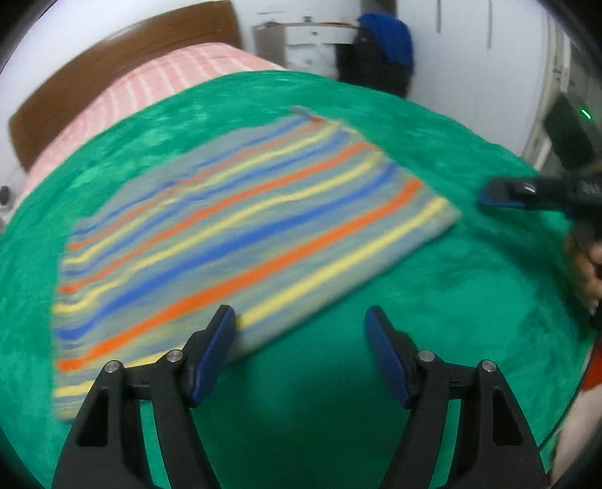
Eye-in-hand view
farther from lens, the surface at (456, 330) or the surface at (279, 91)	The surface at (279, 91)
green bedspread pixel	(451, 286)
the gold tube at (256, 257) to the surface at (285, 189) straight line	Not in view
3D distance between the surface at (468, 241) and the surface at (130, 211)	34.8 cm
